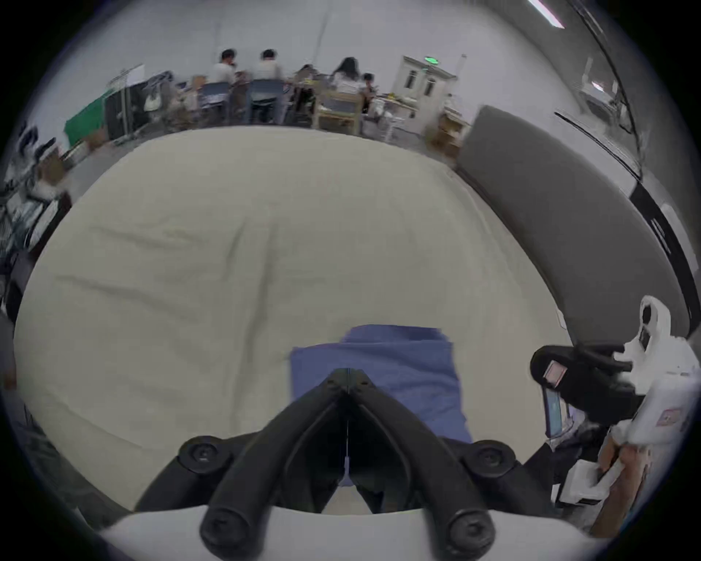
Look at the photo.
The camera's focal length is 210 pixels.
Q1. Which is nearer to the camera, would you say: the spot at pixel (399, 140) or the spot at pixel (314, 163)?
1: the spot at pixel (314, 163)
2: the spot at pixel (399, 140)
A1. 1: the spot at pixel (314, 163)

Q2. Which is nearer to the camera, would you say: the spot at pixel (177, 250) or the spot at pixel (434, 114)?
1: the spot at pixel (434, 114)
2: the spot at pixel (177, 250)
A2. 2: the spot at pixel (177, 250)

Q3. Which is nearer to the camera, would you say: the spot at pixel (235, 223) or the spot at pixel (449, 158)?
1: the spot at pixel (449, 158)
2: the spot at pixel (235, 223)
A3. 2: the spot at pixel (235, 223)

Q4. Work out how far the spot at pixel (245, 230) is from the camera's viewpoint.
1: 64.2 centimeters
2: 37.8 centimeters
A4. 2: 37.8 centimeters

